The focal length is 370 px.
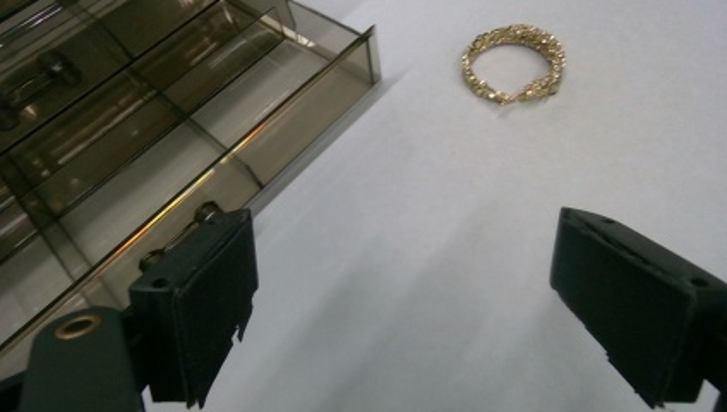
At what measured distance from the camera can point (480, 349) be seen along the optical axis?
120mm

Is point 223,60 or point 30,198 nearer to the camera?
point 30,198

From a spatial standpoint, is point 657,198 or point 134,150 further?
point 134,150

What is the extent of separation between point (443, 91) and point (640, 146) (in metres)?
0.083

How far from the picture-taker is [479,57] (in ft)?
0.593

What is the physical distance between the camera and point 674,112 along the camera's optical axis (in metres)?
0.150

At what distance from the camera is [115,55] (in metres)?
0.152

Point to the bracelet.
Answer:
(516, 64)

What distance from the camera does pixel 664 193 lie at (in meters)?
0.135

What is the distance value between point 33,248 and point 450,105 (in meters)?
0.199

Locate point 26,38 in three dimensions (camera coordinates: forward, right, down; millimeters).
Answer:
(129, -117, -58)

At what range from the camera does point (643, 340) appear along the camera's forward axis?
0.066 meters

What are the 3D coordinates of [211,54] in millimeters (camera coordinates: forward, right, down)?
(182, -75, -75)

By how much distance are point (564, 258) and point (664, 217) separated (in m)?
0.075

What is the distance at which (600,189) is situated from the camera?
139 millimetres

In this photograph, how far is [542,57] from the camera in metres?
0.175

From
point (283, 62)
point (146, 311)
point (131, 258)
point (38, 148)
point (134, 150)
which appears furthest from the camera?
point (283, 62)
